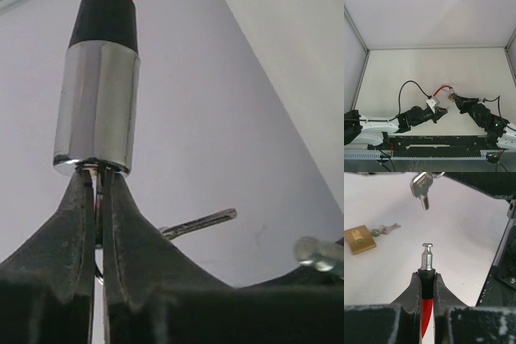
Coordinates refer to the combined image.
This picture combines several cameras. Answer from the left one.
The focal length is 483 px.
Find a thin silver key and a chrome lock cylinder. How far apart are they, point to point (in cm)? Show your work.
Thin silver key: at (95, 182), depth: about 13.1 cm
Chrome lock cylinder: at (97, 108), depth: about 14.1 cm
Offset across the image: about 2.1 cm
Depth offset = 14.1 - 13.1 = 1.0 cm
Straight-line distance = sqrt(offset across the image^2 + depth offset^2) = sqrt(2.1^2 + 1.0^2) = 2.3 cm
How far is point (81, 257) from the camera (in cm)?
8.4
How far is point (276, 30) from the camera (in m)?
0.617
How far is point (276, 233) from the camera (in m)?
0.789
